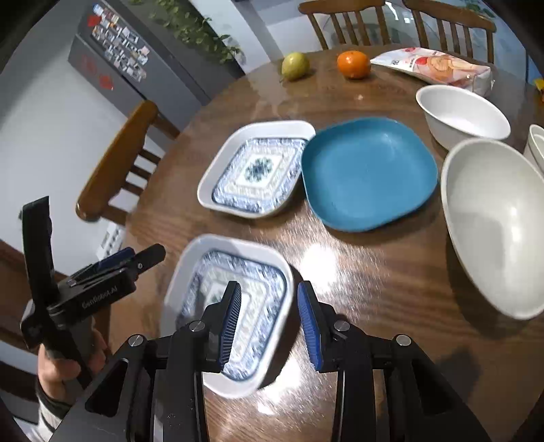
> What's the camera depth reading for the patterned plates seen at x=258, y=170, in m?
0.265m.
> Which is nearer to us in this shot, the surface at x=115, y=167 or the surface at x=242, y=53?
The surface at x=115, y=167.
> Any idea how far the patterned plates seen at x=258, y=170 is from the surface at x=242, y=53, in m?
1.284m.
> is the surface at x=444, y=278 behind the surface at x=125, y=306 depth-wise
No.
> How much distance separates the camera from the surface at x=137, y=102, in m?
1.060m.
